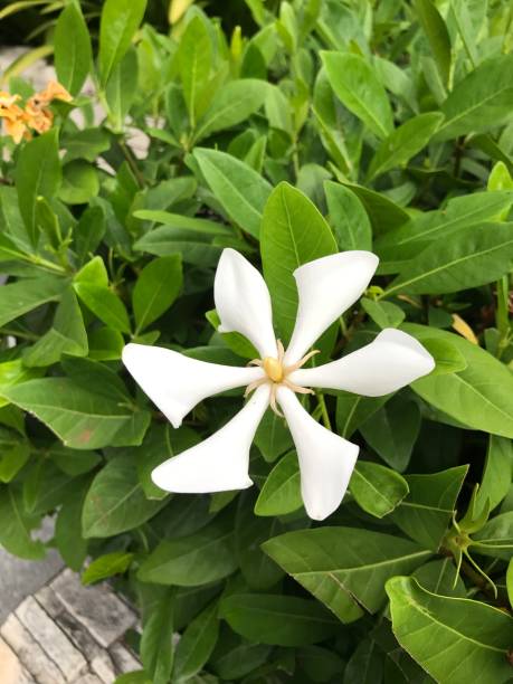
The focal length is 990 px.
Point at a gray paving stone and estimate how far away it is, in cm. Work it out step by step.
Pixel: (94, 608)
Opposite edges: (56, 578), (124, 632)
Span in pixels = √((124 - 56)² + (632 - 578)²) = 87 px
Actual span ≈ 5.7 cm
Distance from the camera = focal length × actual span / span in pixels = 990 × 5.7 / 87 = 64.9 cm
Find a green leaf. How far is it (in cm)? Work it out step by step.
Pixel: (345, 563)
Opposite edges: (263, 548), (424, 561)
Span in pixels = √((424 - 263)² + (561 - 548)²) = 162 px
Actual span ≈ 5.1 cm
Distance from the camera = focal length × actual span / span in pixels = 990 × 5.1 / 162 = 31.2 cm
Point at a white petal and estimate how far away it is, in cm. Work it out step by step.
Pixel: (372, 367)
Opposite edges: (292, 381), (430, 354)
Span in pixels = √((430 - 292)² + (381 - 354)²) = 141 px
Actual span ≈ 3.6 cm
Distance from the camera = focal length × actual span / span in pixels = 990 × 3.6 / 141 = 25.3 cm
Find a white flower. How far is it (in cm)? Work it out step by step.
Pixel: (277, 379)
Opposite edges: (152, 473), (376, 267)
Span in pixels = √((376 - 152)² + (473 - 267)²) = 304 px
Actual span ≈ 8.1 cm
Distance from the camera = focal length × actual span / span in pixels = 990 × 8.1 / 304 = 26.4 cm
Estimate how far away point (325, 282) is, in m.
0.26
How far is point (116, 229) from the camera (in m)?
0.38
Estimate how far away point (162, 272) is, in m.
0.35
